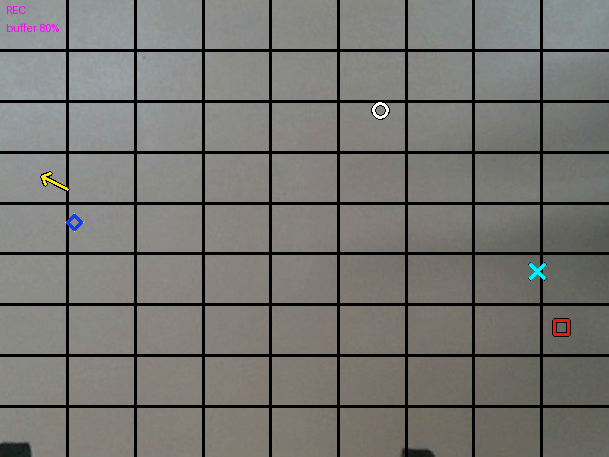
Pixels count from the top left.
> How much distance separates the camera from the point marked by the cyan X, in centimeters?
62.2 cm
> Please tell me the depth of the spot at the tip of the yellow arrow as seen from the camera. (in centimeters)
58.4 cm
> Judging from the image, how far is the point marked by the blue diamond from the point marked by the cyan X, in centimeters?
45.4 cm
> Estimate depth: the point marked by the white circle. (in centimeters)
58.7 cm
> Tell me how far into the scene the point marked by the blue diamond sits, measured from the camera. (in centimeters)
59.4 cm
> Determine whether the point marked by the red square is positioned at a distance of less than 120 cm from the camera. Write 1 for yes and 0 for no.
1
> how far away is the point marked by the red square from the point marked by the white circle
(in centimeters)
28.2 cm
